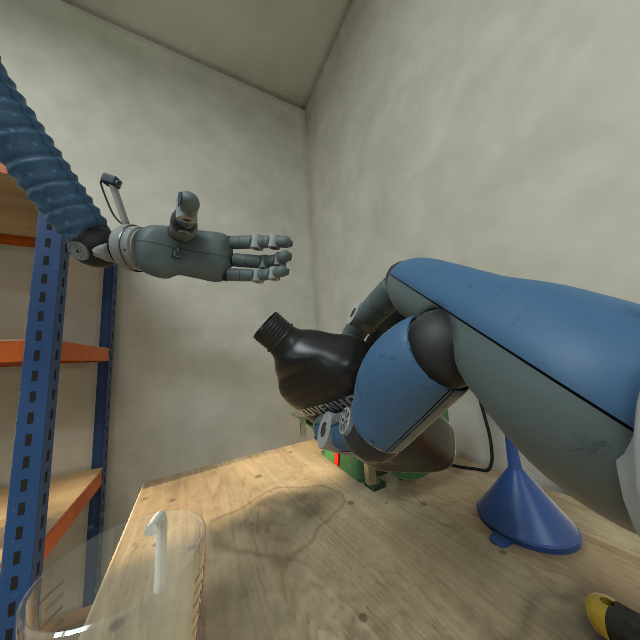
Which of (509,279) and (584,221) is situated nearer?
(509,279)

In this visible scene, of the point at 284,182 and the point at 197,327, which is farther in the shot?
the point at 284,182

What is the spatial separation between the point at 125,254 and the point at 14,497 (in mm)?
465

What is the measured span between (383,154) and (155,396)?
115.1 cm

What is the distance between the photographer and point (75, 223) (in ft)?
1.380

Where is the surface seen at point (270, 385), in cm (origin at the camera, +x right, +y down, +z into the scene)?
(-21.7, 28.7, 104.7)

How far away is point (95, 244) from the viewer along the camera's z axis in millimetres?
441

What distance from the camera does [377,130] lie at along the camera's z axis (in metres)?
0.824

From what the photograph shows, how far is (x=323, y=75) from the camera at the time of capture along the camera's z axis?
117.7 cm

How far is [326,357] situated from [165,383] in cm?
90.4

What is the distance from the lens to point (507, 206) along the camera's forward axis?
0.479m

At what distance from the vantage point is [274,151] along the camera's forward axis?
1.242m

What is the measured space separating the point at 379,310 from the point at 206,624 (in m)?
0.353

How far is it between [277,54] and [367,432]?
5.396ft

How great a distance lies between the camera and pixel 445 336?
0.102m

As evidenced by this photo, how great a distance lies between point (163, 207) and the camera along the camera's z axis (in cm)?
96.1

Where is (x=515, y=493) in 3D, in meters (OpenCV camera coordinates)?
(0.272, 0.241, 0.332)

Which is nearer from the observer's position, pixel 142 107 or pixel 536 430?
pixel 536 430

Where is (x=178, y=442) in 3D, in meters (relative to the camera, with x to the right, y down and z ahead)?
(-0.512, 0.443, 0.865)

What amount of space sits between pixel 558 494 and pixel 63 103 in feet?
5.796

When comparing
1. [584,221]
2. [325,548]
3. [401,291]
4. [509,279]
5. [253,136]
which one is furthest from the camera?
[253,136]

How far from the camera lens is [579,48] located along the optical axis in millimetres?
390

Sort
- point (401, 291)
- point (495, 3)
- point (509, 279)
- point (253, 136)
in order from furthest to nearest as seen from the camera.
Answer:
point (253, 136) → point (495, 3) → point (401, 291) → point (509, 279)
